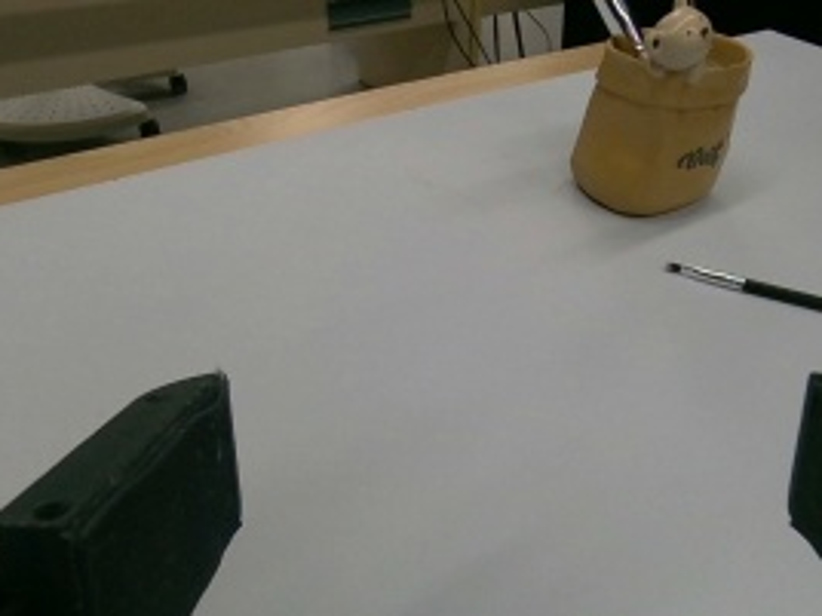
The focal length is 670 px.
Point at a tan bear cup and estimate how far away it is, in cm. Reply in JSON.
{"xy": [648, 154], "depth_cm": 34.1}
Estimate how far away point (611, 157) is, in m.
0.35
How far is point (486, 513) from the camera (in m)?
0.22
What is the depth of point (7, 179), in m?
0.42
